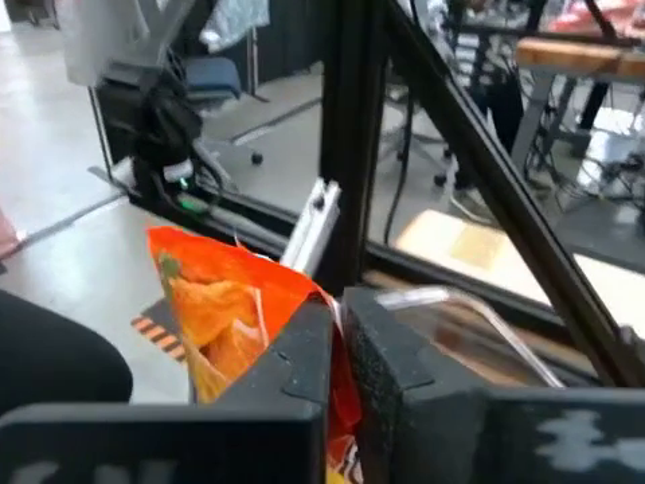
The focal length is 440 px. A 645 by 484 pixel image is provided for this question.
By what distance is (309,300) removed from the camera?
10.1 cm

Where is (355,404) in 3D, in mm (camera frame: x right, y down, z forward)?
(6, 32, 87)

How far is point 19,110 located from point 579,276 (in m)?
3.898

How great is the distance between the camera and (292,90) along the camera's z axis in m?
3.675

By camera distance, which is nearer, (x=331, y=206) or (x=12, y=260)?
(x=331, y=206)

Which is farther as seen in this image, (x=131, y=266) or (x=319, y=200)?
(x=131, y=266)

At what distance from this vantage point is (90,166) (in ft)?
7.910

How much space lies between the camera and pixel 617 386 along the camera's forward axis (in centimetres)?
28.8

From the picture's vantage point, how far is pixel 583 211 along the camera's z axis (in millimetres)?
1660

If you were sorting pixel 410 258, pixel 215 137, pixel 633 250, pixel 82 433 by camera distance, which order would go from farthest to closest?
pixel 215 137 → pixel 633 250 → pixel 410 258 → pixel 82 433

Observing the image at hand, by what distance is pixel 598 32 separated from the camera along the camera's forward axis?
1.331 m

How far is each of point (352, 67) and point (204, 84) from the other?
2051 mm

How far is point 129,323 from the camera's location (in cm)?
142.4

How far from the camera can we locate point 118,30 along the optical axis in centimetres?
205.6

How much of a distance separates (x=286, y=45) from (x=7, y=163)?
226.6 centimetres

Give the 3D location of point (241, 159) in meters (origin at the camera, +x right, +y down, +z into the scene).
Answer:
(-0.472, -0.477, 2.502)

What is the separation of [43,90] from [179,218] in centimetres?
395.0

